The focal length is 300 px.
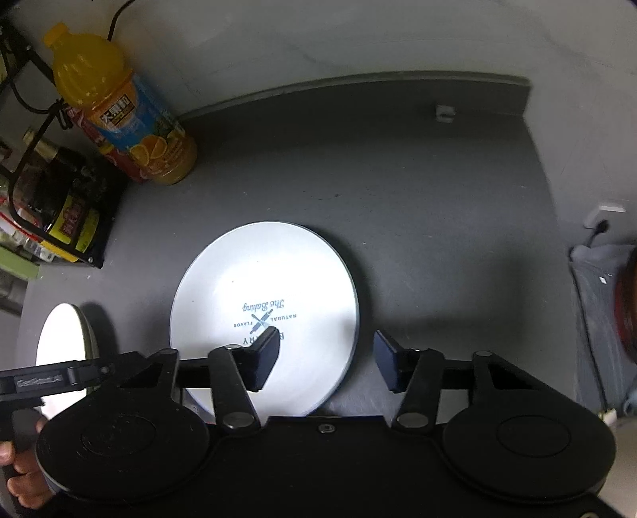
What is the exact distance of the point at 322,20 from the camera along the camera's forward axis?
21.1 cm

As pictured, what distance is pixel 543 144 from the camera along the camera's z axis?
308mm

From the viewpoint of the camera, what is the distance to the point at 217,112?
322 mm

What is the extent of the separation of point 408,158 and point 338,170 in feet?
0.243

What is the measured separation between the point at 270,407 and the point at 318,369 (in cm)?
5.3

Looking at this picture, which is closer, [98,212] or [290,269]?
[290,269]

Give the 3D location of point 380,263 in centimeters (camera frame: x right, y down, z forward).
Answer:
(4.6, 0.0, 25.3)

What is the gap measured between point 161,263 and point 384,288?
256 mm

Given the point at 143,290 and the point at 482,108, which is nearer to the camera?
the point at 482,108

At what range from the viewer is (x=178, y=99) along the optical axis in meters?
0.311

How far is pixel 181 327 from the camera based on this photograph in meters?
0.245

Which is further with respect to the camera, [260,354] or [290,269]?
[290,269]

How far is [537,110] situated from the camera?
25.8 centimetres

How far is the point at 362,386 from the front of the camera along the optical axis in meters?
0.223

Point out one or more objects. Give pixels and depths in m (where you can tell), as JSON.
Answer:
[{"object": "black wire rack", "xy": [51, 207]}, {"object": "dish", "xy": [64, 339]}, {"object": "orange juice bottle", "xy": [119, 107], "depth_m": 0.221}]

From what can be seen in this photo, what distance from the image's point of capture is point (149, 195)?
361 millimetres

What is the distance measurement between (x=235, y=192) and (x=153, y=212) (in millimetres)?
134

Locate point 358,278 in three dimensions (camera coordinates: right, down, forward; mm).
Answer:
(26, 14, 253)
